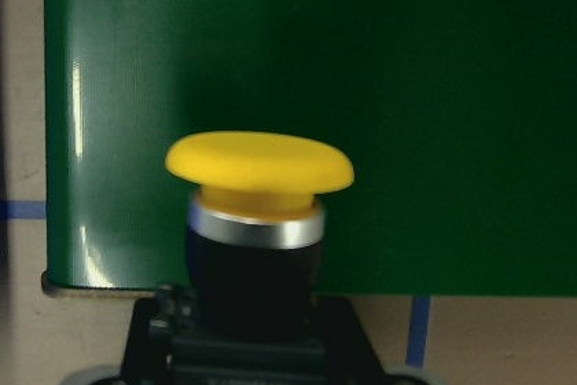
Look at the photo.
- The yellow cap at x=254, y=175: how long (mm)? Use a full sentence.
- Measured end to end, the yellow cap at x=254, y=175 is approximately 40 millimetres.
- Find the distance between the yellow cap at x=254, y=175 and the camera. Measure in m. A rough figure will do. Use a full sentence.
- The z-distance from the camera to the yellow cap at x=254, y=175 is 0.14 metres.
